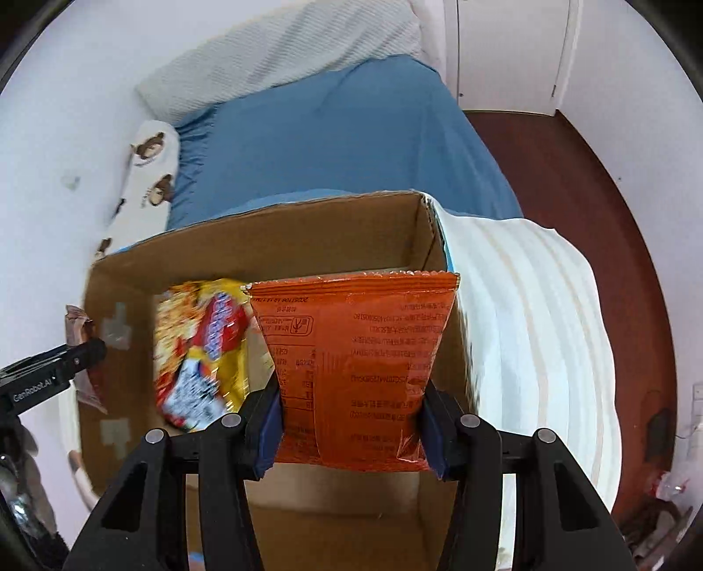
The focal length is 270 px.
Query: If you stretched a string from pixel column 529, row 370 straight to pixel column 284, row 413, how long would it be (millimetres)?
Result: About 207 millimetres
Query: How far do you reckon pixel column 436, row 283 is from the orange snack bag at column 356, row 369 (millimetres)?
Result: About 41 millimetres
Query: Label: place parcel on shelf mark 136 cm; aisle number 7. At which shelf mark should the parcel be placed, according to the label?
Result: 136 cm
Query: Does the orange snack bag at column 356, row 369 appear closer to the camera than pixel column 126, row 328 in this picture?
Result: Yes
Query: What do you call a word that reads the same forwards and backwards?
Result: A palindrome
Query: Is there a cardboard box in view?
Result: Yes, there is an open cardboard box.
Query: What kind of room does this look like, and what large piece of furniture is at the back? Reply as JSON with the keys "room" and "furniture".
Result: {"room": "bedroom", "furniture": "bed"}
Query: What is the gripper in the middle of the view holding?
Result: An orange-red packet
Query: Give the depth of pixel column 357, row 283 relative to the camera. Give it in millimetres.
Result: About 90 millimetres
